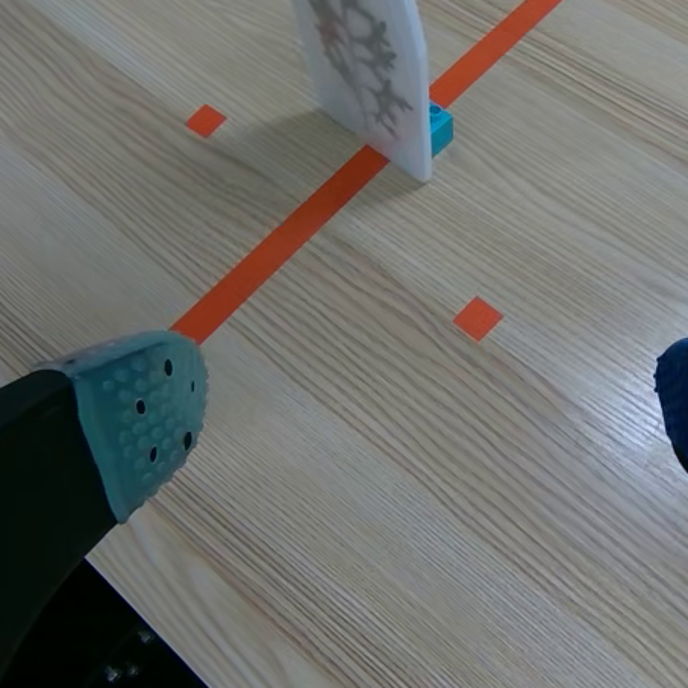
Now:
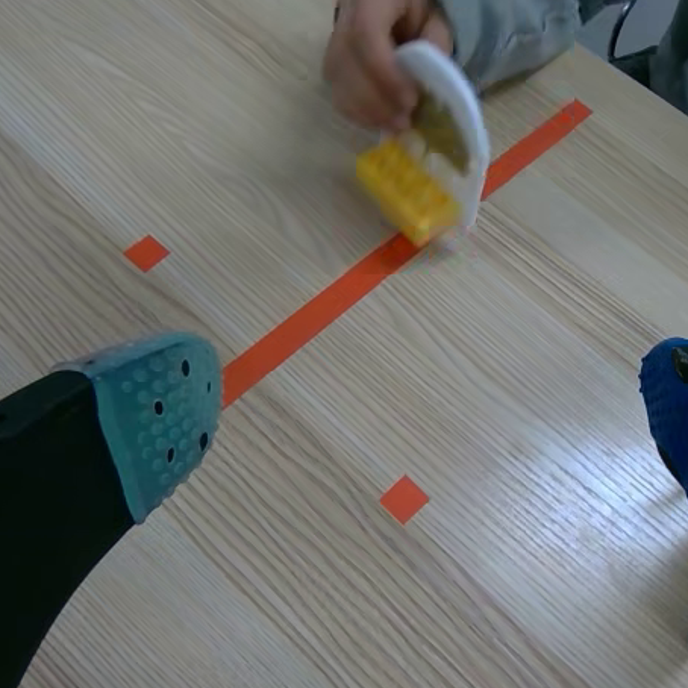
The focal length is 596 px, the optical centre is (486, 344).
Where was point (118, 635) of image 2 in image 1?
[225, 452]
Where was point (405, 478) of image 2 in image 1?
[476, 299]
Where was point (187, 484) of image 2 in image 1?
[268, 320]
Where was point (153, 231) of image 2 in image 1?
[209, 100]
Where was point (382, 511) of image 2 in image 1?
[456, 330]
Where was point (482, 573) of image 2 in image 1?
[562, 381]
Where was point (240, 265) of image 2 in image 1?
[293, 121]
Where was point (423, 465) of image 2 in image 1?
[493, 286]
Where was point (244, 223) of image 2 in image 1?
[293, 82]
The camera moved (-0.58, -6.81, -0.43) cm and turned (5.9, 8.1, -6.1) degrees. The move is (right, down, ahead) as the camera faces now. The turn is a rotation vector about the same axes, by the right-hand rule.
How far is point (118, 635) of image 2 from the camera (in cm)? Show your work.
Same point in image 1: (225, 452)
Lens distortion: too large to triangulate
Depth by eye ≈ 26.9 cm
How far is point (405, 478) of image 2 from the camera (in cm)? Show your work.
Same point in image 1: (476, 299)
Lens distortion: small
Corrected for the turn = (476, 299) rotated by (-5.9, -8.1, 6.1) degrees = (393, 355)
Parallax in y = 355 − 478 = -123 px
Pixels from centre = 355 − 344 = 11 px
Depth = (focal length × move down − pixels from centre × move ahead) / parallax = (596 × (-6.81) − 11 × (-0.43)) / (-123) = (-4058.76 − (-4.73)) / (-123) = -4054.03 / (-123) = 33.0 cm
